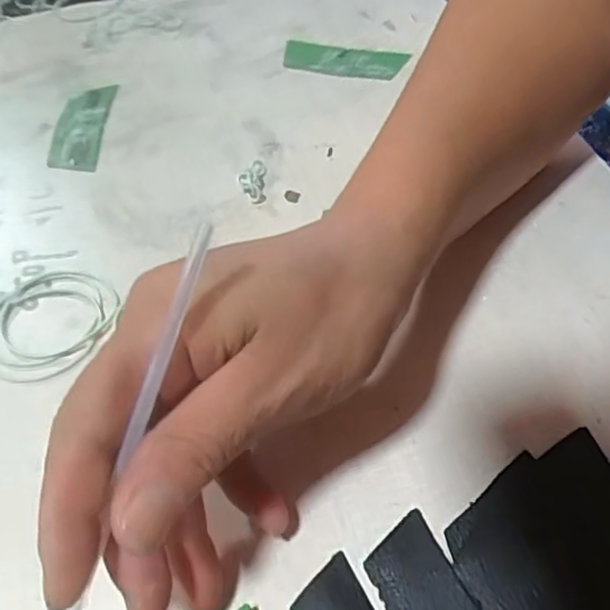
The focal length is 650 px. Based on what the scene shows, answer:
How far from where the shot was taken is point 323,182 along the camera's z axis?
331 millimetres

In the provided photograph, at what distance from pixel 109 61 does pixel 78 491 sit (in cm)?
33.2

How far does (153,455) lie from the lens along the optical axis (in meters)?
0.169

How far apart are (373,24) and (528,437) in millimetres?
294

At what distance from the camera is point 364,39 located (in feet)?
1.337

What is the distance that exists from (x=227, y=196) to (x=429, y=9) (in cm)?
20.2

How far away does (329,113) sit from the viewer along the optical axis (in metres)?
0.363

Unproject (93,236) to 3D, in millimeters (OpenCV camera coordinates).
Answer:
(-104, -34, 320)

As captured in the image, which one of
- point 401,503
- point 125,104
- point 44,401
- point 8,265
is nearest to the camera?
point 401,503

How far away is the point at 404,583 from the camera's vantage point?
8.28 inches

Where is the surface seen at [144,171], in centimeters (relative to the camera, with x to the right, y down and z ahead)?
(-8.5, -7.1, 34.6)

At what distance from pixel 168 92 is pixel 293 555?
0.280m

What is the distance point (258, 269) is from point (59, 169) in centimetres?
21.5

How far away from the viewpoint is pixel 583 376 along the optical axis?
0.252 m

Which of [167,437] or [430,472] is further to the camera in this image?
[430,472]

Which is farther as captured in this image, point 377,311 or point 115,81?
point 115,81

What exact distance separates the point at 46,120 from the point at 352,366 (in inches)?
10.90

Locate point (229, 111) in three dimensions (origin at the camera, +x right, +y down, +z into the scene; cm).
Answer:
(-4.4, -11.1, 37.2)

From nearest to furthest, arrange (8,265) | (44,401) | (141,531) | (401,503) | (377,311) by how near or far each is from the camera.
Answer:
(141,531) → (377,311) → (401,503) → (44,401) → (8,265)

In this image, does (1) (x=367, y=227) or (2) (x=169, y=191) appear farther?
(2) (x=169, y=191)

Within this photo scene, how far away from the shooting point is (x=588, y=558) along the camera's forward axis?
20.6 cm

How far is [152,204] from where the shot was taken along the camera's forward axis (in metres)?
0.331

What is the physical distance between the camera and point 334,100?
37.1 cm
